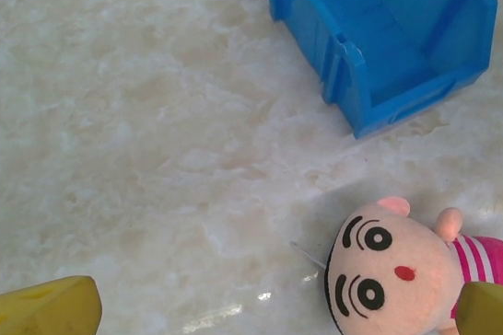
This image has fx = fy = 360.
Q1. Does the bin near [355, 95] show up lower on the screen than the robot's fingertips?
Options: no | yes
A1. no

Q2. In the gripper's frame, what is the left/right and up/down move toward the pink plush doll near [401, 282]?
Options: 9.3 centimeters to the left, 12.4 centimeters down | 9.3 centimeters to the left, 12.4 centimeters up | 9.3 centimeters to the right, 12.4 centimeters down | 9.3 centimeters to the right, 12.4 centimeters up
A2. 9.3 centimeters to the right, 12.4 centimeters down

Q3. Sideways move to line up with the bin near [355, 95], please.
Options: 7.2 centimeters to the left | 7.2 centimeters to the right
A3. 7.2 centimeters to the right

